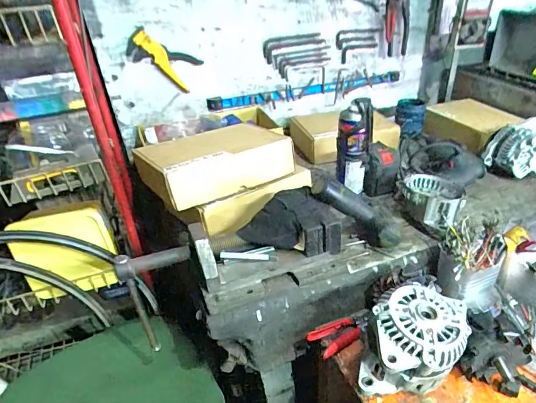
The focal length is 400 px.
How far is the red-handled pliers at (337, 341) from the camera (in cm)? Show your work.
Edges: (307, 342), (354, 317)
Actual size parallel to the image plane ~ 9.3 cm
Size in the image = sqrt((354 - 307)**2 + (342 - 317)**2) = 53 px
Distance = focal length * actual size / size in the image = 400 * 9.3 / 53 = 70.2 cm
